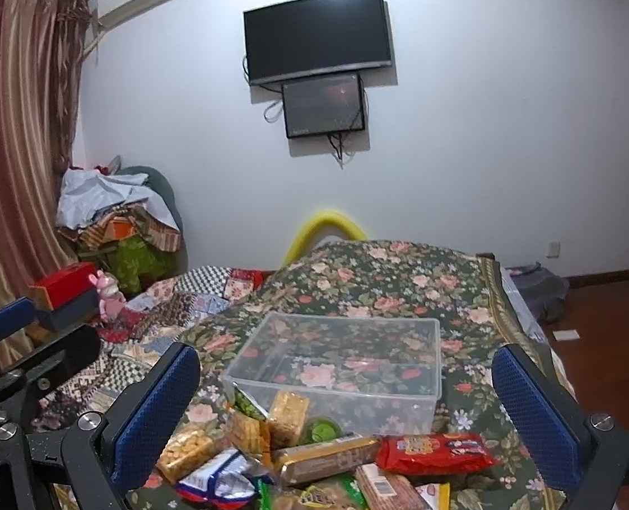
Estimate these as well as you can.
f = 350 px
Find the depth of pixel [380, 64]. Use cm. About 145 centimeters
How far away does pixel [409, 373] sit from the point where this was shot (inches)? About 18 inches
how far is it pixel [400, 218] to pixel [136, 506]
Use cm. About 168 centimeters
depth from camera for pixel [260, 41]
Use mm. About 1513 millimeters
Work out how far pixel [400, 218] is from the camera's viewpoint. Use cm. About 175 centimeters
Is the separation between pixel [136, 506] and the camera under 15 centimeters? No
